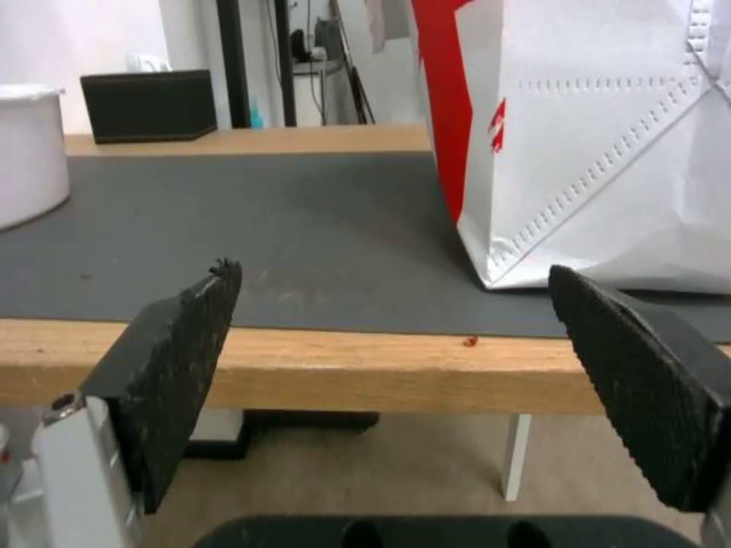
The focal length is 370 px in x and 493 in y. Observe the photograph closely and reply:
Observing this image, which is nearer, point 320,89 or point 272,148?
point 272,148

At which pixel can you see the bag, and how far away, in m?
[610,137], 0.208 m

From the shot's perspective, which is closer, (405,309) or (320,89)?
(405,309)

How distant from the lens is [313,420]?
4.189ft

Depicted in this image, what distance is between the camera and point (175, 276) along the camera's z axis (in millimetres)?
296

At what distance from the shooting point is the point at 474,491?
1.060 metres

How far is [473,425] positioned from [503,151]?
1129 mm

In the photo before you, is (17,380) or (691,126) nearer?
(691,126)

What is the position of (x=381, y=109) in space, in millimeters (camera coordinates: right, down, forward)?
(127, -995, 2968)

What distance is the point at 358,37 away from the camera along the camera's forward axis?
9.112 ft

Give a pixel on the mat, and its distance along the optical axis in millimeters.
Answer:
(305, 229), 358 millimeters

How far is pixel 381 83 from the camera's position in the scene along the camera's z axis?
2.901 m

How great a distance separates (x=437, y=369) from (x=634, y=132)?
0.489 ft

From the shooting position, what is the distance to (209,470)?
44.94 inches

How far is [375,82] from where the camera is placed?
9.510 ft

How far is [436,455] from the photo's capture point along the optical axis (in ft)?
3.791

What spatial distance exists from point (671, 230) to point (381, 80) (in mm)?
2902

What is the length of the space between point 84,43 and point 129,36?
102mm

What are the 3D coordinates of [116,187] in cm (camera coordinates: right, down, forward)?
(-33.3, -8.7, 49.2)
